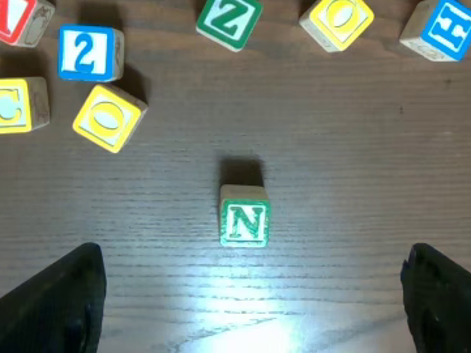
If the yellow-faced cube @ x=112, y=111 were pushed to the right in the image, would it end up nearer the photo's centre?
yes

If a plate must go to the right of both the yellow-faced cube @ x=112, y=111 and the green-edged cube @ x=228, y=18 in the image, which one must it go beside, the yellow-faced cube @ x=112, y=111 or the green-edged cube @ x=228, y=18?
the green-edged cube

